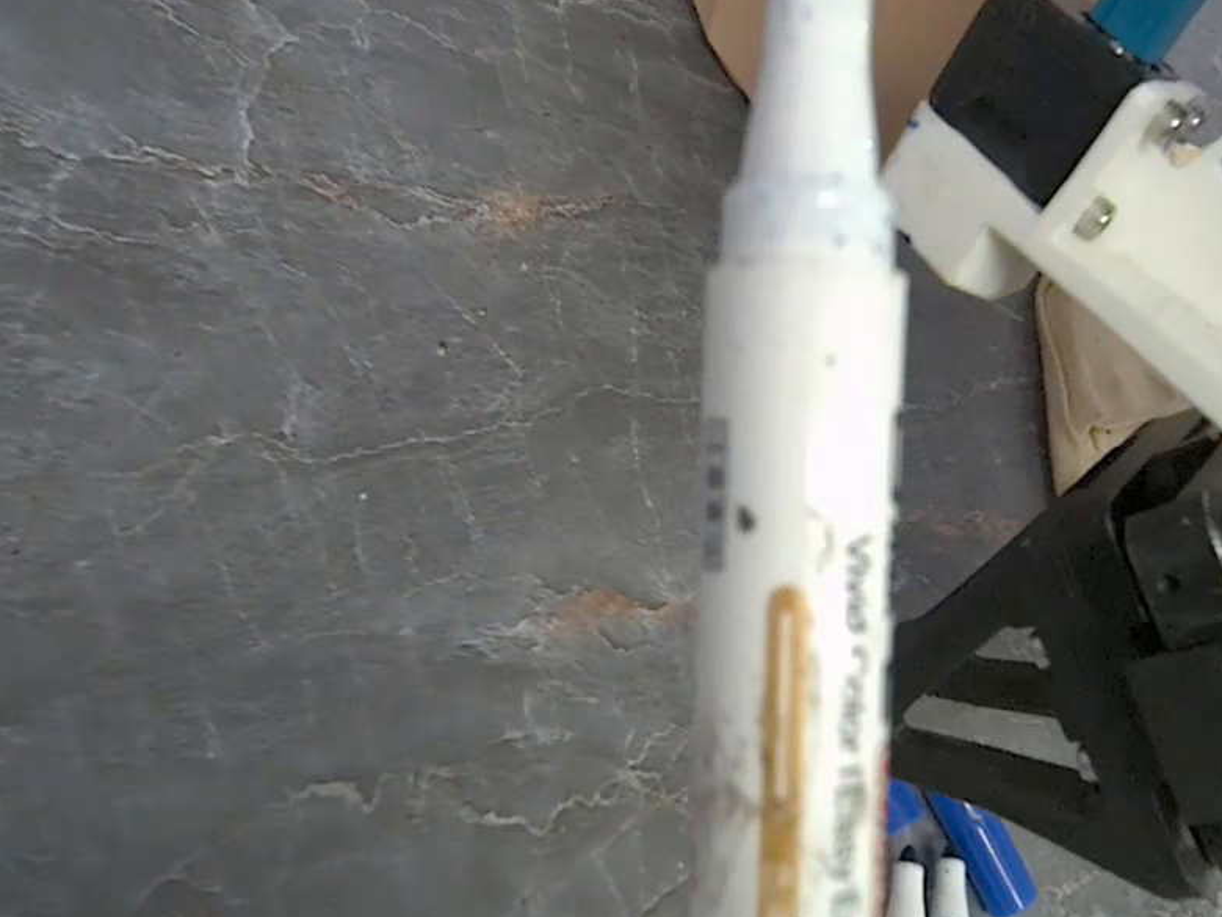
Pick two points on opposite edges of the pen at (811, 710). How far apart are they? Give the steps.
Physical size ~ 1.2 cm
Opposite edges: (695, 707), (888, 713)
Apparent size = sqrt((888 - 695)**2 + (713 - 707)**2) = 193 px
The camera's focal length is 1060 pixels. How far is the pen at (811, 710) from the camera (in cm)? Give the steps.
Distance = focal length * physical size / apparent size = 1060 * 1.2 / 193 = 6.6 cm
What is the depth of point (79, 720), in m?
0.178
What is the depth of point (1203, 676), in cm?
15.9
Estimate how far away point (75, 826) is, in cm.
17.3
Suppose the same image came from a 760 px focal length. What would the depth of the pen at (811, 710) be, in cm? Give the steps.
Distance = focal length * physical size / apparent size = 760 * 1.2 / 193 = 4.7 cm
